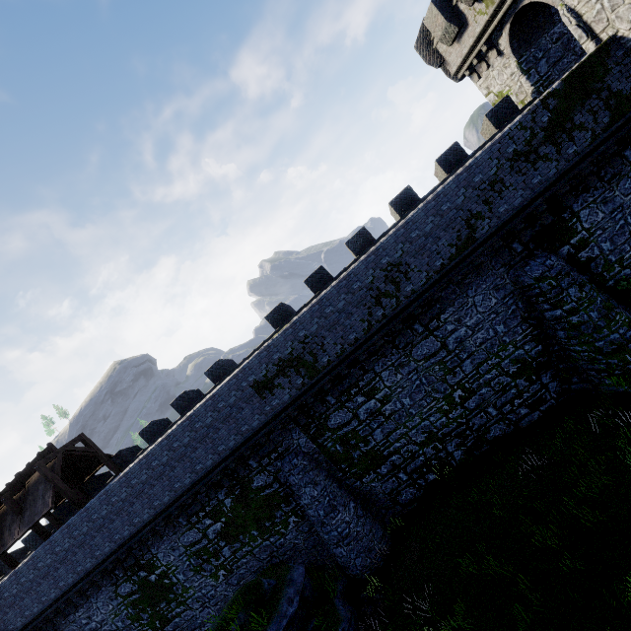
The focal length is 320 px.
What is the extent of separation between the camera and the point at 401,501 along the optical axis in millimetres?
14883

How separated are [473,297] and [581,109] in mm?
7420

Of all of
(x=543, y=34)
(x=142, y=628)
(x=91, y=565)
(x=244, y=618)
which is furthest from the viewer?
(x=142, y=628)

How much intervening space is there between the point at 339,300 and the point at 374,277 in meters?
1.66

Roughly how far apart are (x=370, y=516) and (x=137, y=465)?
11101mm

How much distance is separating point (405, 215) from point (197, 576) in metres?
21.5

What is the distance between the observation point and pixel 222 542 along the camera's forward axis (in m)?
15.9

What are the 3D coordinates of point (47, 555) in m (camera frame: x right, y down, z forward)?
(-13.71, 12.29, 16.16)

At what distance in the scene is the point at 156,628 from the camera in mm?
17141

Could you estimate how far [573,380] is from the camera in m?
13.0

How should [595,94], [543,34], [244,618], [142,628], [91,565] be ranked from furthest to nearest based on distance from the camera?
[142,628] → [91,565] → [543,34] → [244,618] → [595,94]

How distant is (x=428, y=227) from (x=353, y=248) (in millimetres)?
5067

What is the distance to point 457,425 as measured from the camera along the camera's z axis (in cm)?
1407

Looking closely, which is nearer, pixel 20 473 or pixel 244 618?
pixel 244 618

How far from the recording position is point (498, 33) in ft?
46.6

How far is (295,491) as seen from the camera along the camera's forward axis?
14.6 metres

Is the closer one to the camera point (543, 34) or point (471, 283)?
point (471, 283)

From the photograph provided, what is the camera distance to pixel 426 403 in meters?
14.0

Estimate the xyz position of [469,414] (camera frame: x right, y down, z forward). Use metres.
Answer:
(6.82, 4.38, 13.95)

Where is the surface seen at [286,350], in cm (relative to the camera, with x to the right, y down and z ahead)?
(-124, 150, 1348)

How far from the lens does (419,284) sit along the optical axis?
12.6 m

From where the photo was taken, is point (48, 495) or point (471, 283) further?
point (48, 495)

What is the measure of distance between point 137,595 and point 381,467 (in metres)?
15.0
